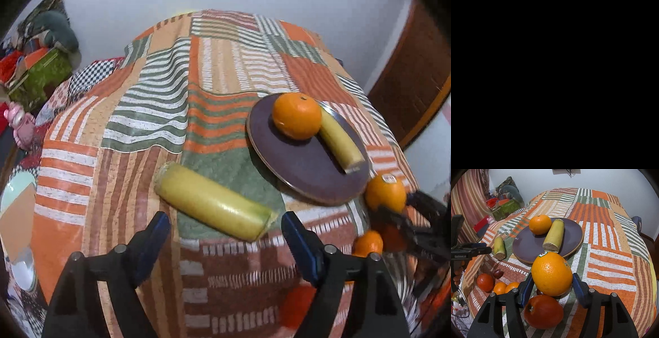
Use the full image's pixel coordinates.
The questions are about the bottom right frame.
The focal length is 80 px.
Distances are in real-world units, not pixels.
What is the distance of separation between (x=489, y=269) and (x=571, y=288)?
22.6 centimetres

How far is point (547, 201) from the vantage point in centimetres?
38.1

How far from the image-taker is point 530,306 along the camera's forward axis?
76 millimetres

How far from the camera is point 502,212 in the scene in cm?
108.3

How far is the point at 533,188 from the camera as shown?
101.8cm

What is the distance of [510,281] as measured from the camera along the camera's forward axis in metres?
0.15

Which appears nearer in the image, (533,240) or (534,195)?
(533,240)

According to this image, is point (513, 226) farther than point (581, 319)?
Yes

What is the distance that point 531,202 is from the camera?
1.628 feet

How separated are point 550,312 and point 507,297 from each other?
0.153 feet

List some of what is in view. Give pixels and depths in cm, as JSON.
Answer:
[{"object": "purple plate", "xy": [529, 247], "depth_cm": 20.1}, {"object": "dark small fruit", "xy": [498, 273], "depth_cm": 15.3}, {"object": "green box", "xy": [505, 208], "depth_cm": 107.0}, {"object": "red-orange fruit", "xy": [543, 312], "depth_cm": 6.8}]

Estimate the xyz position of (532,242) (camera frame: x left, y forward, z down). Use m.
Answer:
(0.054, 0.212, -0.035)

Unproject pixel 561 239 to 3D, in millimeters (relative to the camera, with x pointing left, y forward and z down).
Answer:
(-20, 173, -33)

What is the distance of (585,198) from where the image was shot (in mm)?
349

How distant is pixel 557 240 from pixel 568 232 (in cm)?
6.0

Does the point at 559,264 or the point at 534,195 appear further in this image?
the point at 534,195

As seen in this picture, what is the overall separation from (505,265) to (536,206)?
0.35 metres

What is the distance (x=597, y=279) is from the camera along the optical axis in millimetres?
115
